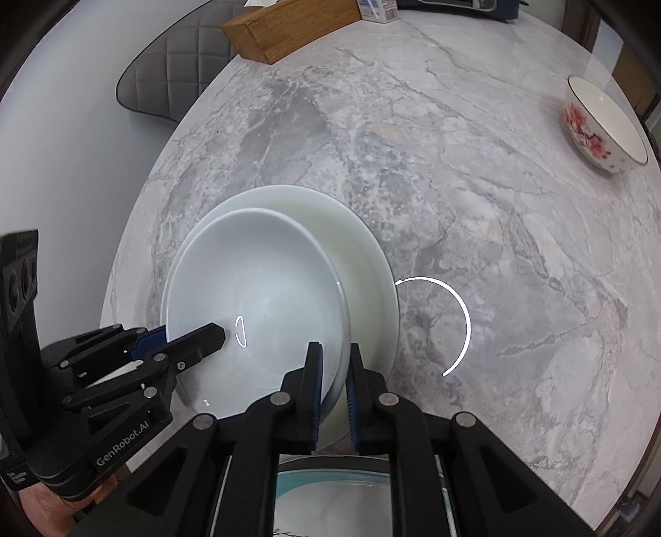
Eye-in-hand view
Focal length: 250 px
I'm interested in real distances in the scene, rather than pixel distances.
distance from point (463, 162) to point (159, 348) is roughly 25.2 cm
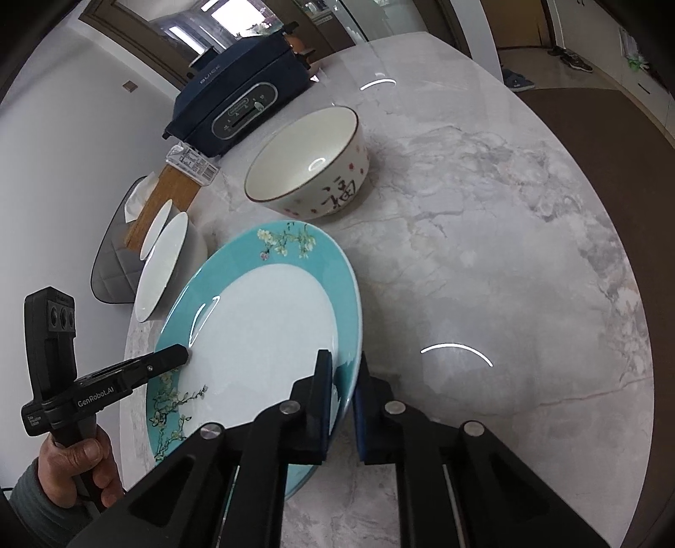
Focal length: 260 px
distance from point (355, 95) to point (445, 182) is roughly 25.5 cm
